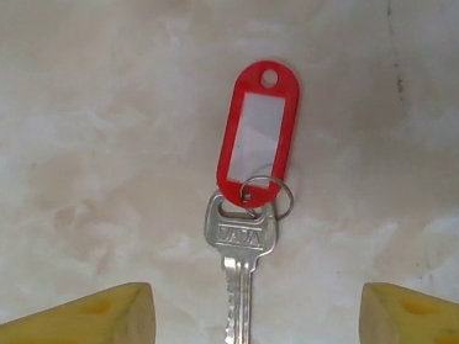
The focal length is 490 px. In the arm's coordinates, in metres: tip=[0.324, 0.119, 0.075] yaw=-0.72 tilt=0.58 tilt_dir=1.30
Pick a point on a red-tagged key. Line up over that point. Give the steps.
Red-tagged key: at (241, 249)
Spot straight below the gripper: (311, 246)
Error right in the picture ≈ -0.024 m
Error up in the picture ≈ -0.002 m
Picture right, in the arm's axes = (cos(yaw), sin(yaw)) = (cos(-0.72), sin(-0.72)) = (0.752, -0.659)
Picture up, in the arm's axes = (-sin(yaw), cos(yaw)) = (0.659, 0.752)
Move = error right × picture right + error up × picture up = -0.024 × (0.752, -0.659) + (-0.002) × (0.659, 0.752) = (-0.019, 0.014) m
Target = tip + move = (0.324, 0.119) + (-0.019, 0.014) = (0.305, 0.133) m
Distance to move = √((-0.019)² + 0.014²) = 0.024 m
Lined up before moving (within 0.02 m)? 0.024 ≥ 0.02, so no
